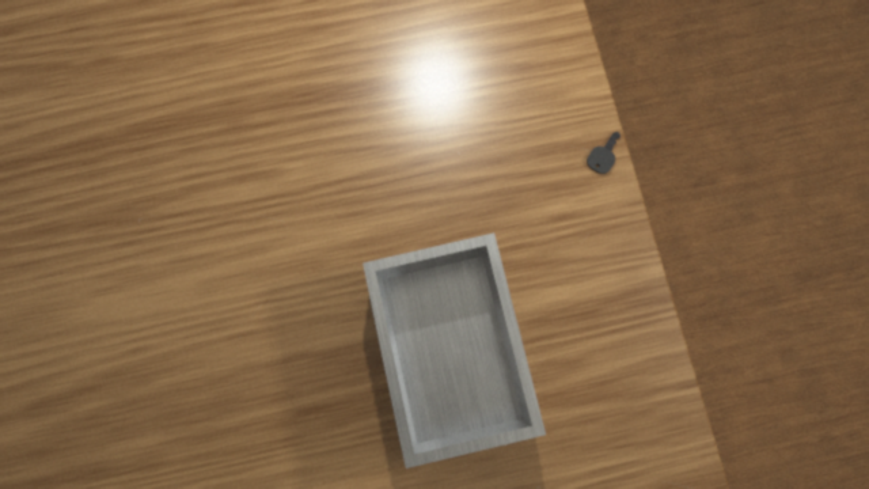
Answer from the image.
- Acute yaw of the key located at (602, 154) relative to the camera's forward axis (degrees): 37
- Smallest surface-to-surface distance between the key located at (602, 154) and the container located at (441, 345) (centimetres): 11.6
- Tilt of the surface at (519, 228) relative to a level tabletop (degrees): 0
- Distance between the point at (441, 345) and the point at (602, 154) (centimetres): 22.0
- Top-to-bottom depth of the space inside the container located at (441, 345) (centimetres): 5.0
